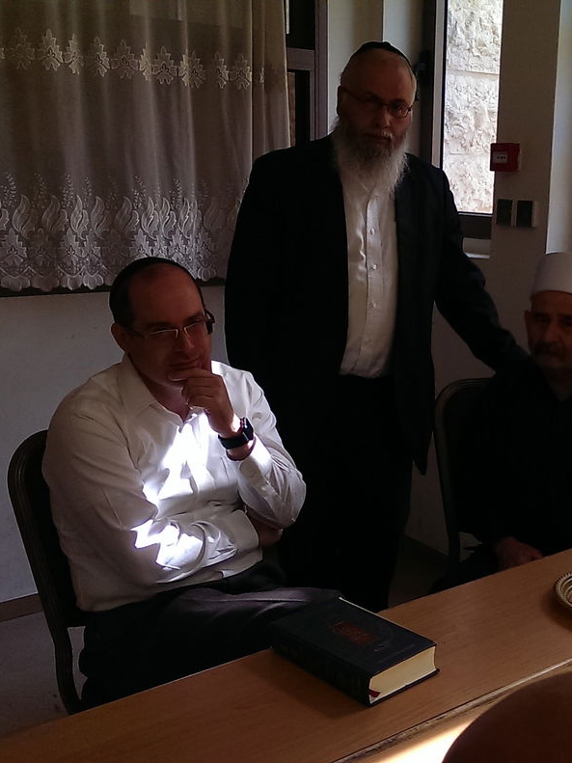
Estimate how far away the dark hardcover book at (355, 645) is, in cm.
151.9
